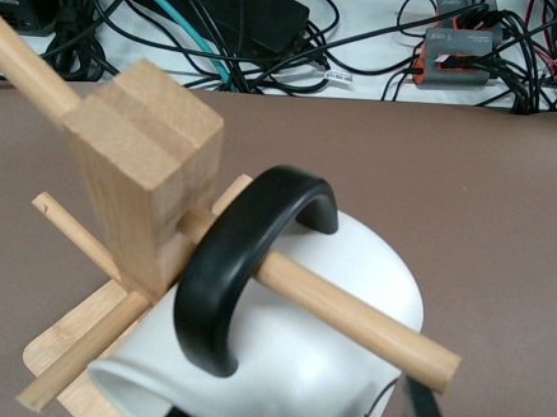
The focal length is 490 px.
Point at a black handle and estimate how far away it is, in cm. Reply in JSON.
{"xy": [284, 193], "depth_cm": 11.9}
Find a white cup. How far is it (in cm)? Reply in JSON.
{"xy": [290, 413], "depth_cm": 13.1}
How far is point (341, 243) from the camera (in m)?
0.158
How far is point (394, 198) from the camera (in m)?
0.529
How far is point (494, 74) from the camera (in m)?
0.609
